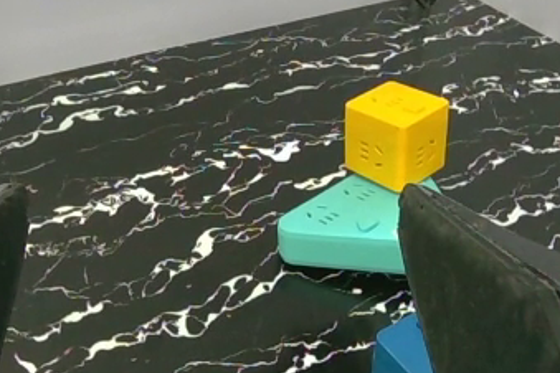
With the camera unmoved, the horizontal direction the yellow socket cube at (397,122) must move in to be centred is left.
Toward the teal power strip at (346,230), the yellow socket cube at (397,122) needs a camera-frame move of 1.6 inches to the left, 3.1 inches down and 0.3 inches back.
